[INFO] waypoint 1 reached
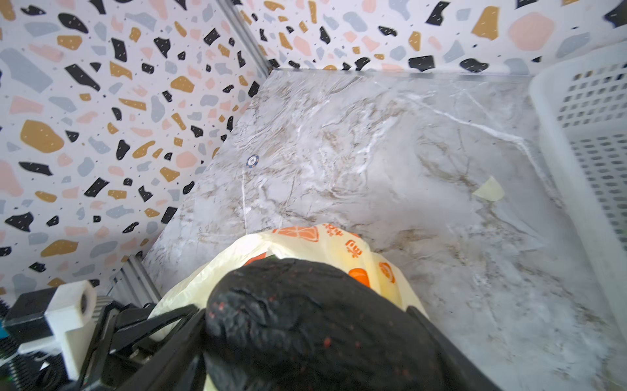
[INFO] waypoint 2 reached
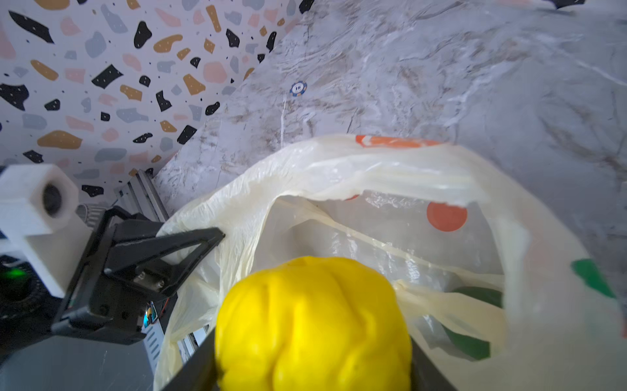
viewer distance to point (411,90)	388 mm
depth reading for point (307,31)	554 mm
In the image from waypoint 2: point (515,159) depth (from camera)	292 mm
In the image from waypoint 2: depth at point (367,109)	405 mm
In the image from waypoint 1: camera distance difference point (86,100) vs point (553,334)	251 mm
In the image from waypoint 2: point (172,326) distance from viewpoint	186 mm
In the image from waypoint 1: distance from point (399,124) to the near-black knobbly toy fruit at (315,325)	464 mm
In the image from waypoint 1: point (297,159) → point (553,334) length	479 mm
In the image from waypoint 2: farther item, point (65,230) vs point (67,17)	Point (67,17)
